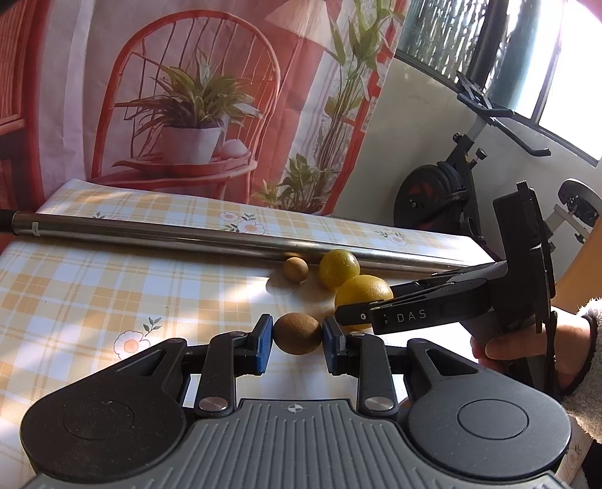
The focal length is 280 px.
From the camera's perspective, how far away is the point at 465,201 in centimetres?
107.2

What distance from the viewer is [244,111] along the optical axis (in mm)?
577

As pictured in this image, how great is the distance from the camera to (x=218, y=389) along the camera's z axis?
0.219 ft

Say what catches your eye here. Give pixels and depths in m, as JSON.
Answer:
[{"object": "small brown round fruit", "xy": [297, 333], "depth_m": 0.139}]

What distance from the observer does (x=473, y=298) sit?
0.156m

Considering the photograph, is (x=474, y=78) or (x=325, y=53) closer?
(x=325, y=53)

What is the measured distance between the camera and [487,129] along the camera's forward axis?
1106mm

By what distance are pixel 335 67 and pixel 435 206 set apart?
2.717 feet

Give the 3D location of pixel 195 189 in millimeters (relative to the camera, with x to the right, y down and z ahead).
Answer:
(-229, -147, 603)

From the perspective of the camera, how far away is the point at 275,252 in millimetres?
320

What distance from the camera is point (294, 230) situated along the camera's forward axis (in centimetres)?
41.4

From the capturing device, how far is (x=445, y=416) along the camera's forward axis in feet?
0.160

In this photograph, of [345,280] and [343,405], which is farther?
[345,280]

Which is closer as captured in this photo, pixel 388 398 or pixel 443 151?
pixel 388 398

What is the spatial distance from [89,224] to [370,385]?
0.316 metres

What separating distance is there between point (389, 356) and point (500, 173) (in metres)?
1.478

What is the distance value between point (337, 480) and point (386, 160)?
159.3 centimetres

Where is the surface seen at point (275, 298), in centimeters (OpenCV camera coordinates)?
(-2.0, 4.5, 28.5)
